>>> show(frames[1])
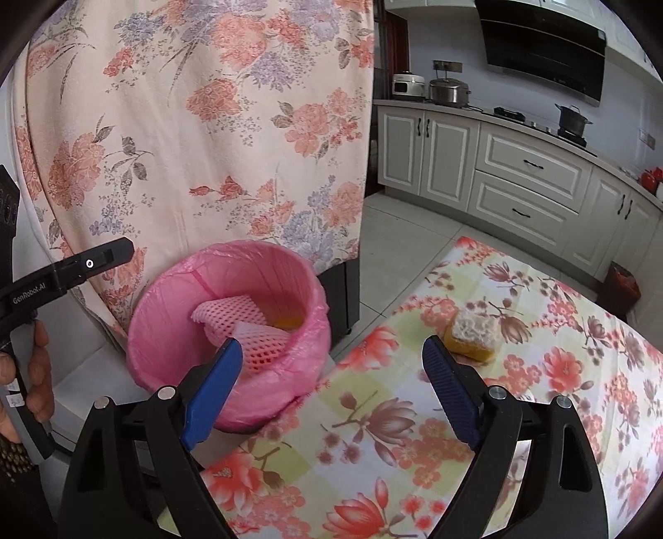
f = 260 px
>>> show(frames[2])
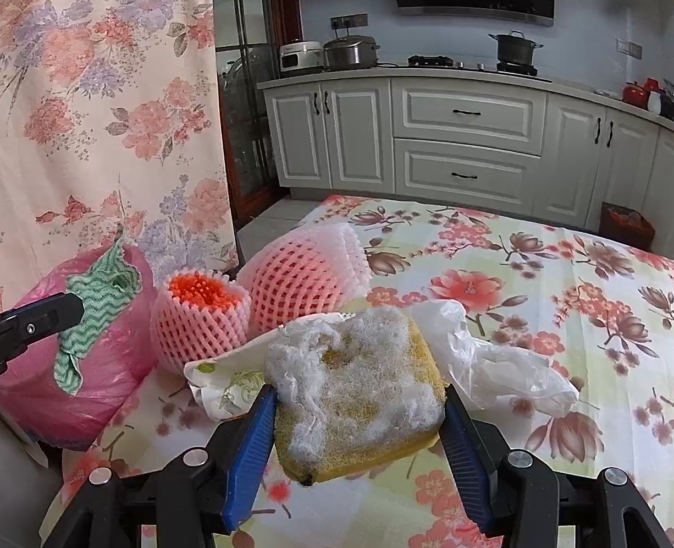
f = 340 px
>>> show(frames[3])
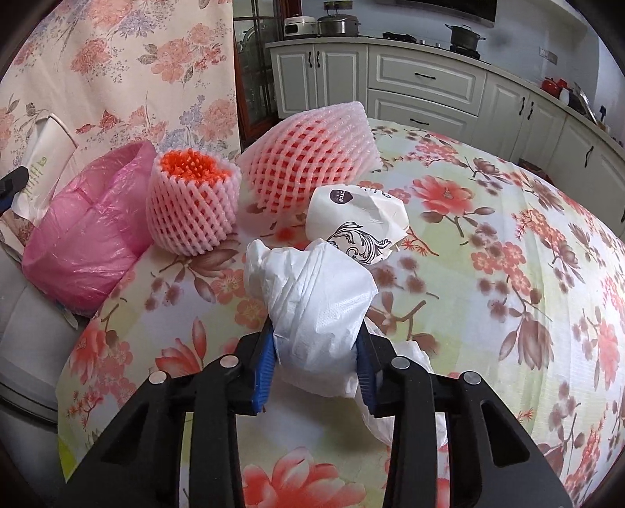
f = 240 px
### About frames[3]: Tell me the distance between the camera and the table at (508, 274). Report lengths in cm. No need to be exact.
16 cm

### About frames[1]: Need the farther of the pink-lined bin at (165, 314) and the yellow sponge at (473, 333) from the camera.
the pink-lined bin

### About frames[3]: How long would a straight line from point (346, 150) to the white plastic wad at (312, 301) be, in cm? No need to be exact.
12 cm

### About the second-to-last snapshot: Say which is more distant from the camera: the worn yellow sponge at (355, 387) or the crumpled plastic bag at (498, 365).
the crumpled plastic bag

